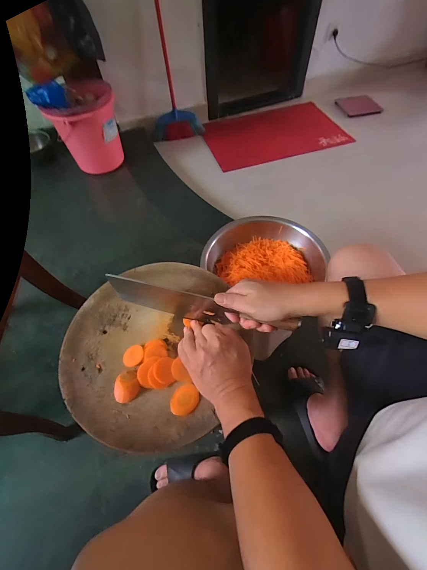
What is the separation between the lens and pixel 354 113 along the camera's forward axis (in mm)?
1951

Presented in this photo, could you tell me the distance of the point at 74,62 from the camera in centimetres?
129.6

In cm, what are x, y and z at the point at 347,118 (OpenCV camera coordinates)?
(97.6, -121.0, 189.6)

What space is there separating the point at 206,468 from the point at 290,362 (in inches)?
15.27

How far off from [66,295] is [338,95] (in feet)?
8.19

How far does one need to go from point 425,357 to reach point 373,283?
0.18 m

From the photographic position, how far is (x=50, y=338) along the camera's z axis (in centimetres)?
92.8

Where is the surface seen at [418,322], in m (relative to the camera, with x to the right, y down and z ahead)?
(0.252, 0.046, 0.320)

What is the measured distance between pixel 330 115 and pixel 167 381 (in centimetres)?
215.3

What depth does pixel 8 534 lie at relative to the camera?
2.207 feet

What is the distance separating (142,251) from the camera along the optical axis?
109.2 cm

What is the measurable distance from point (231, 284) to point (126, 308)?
0.31m

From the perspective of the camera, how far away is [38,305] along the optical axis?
3.392ft

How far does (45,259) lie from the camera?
1.15 m

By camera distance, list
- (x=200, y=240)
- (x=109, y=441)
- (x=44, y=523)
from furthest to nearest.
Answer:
(x=200, y=240) > (x=44, y=523) > (x=109, y=441)

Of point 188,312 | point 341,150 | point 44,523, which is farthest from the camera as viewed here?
point 341,150

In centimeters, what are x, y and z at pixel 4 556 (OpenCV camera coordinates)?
(-52.1, 67.6, 65.1)

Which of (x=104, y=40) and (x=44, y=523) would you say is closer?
(x=44, y=523)

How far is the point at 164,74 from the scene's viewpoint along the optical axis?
150.1 cm

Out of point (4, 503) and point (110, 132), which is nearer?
point (4, 503)

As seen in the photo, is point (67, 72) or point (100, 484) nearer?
point (100, 484)

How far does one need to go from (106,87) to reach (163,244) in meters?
0.95

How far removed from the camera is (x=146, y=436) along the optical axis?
39.8cm
